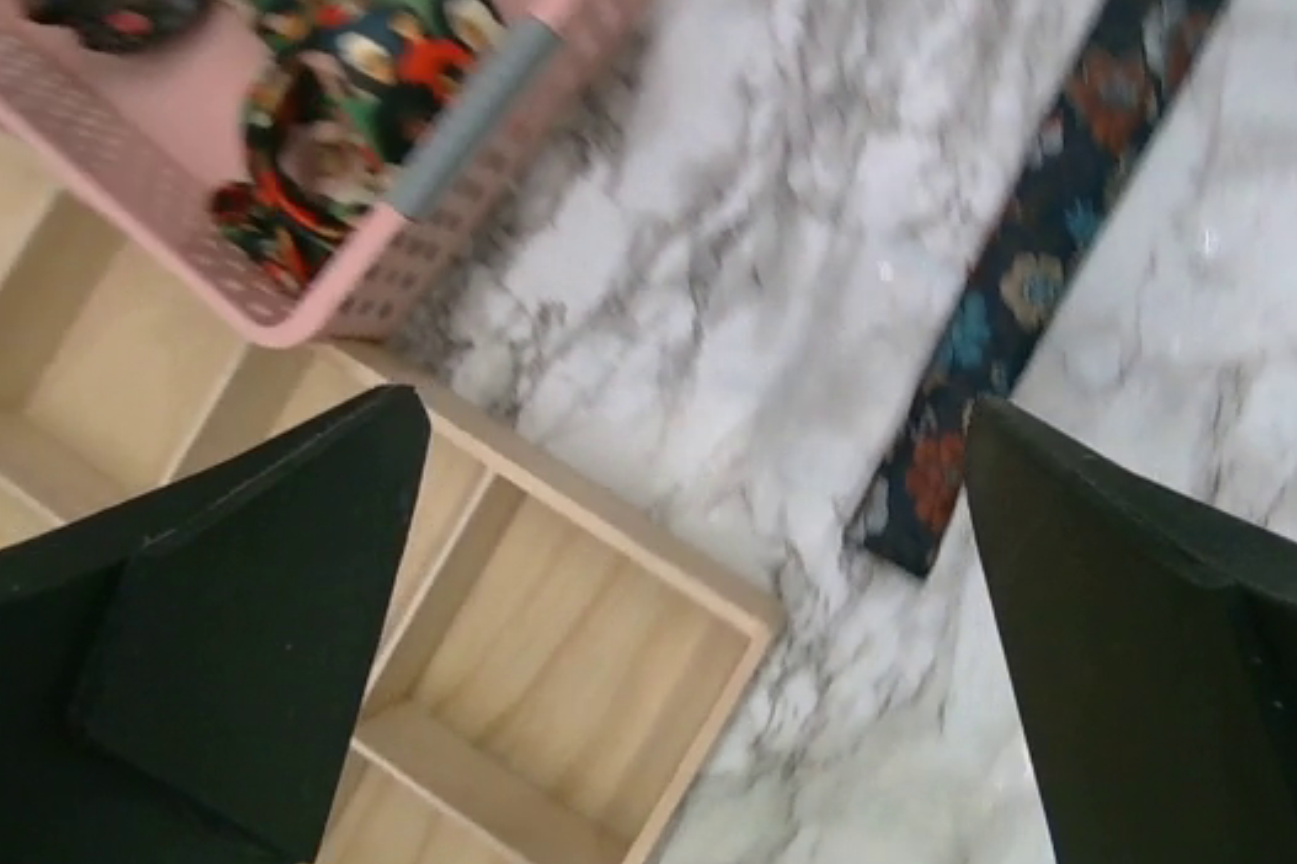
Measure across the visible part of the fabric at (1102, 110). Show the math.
Actual size ≈ 3.8 cm
Opposite edges: (1061, 88), (1150, 136)
Size in pixels = √((1150 − 1061)² + (136 − 88)²) = 101 px
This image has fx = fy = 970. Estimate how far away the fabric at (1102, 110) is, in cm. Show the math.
Depth = focal length × actual size ÷ size in pixels = 970 × 3.8 ÷ 101 = 36.5 cm
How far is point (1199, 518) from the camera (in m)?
0.093
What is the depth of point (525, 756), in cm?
37.2
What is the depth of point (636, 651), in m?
0.370
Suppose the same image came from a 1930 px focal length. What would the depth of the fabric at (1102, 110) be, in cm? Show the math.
Depth = focal length × actual size ÷ size in pixels = 1930 × 3.8 ÷ 101 = 72.6 cm
